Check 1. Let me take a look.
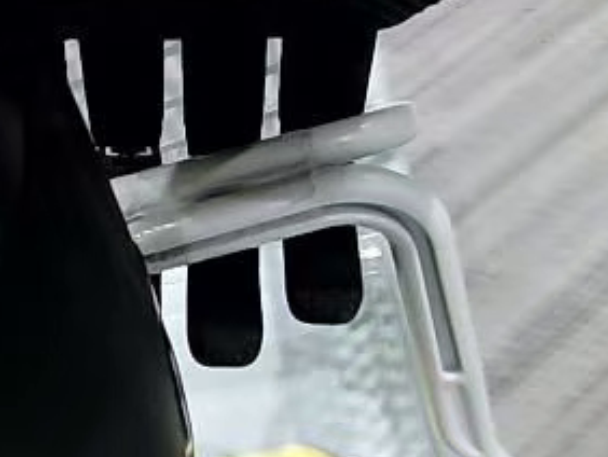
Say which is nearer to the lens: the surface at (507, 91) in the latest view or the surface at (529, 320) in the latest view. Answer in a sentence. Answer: In the comparison between the surface at (507, 91) in the latest view and the surface at (529, 320) in the latest view, the closer to the camera is the surface at (529, 320) in the latest view.
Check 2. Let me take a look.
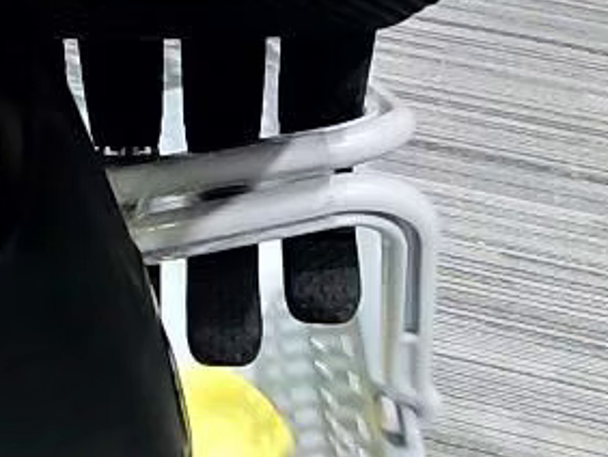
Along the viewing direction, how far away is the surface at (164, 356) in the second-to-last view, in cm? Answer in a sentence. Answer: The estimated depth of the surface at (164, 356) in the second-to-last view from the camera is 8.1 cm.
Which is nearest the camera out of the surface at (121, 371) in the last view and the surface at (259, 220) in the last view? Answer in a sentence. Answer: Of the surface at (121, 371) in the last view and the surface at (259, 220) in the last view, the one in front from the camera's view is the surface at (121, 371) in the last view.
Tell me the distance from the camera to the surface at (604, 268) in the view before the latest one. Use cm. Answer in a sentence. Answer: The surface at (604, 268) in the view before the latest one lies at roughly 73.9 cm from the camera.
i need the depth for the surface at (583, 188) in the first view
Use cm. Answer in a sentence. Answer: Along the camera's viewing axis, the surface at (583, 188) in the first view is 79.2 cm out.
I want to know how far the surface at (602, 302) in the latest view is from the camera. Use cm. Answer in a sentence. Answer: The z-distance from the camera to the surface at (602, 302) in the latest view is 77.3 cm.
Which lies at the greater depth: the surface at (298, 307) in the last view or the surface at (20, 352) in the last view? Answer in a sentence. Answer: For the surface at (298, 307) in the last view versus the surface at (20, 352) in the last view, the deeper object is the surface at (298, 307) in the last view.
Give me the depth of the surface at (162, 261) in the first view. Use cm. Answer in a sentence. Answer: Measured from the camera, the surface at (162, 261) in the first view is 9.8 cm away.
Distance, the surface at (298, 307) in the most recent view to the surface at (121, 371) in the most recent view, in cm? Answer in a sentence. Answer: Going straight from the surface at (298, 307) in the most recent view to the surface at (121, 371) in the most recent view covers 7.0 cm.
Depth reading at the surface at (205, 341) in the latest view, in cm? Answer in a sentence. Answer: From the lens, the surface at (205, 341) in the latest view is about 14.0 cm away.
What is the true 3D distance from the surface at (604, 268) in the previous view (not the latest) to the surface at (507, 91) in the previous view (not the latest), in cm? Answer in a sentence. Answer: distance from the surface at (604, 268) in the previous view (not the latest) to the surface at (507, 91) in the previous view (not the latest) is roughly 25.3 cm
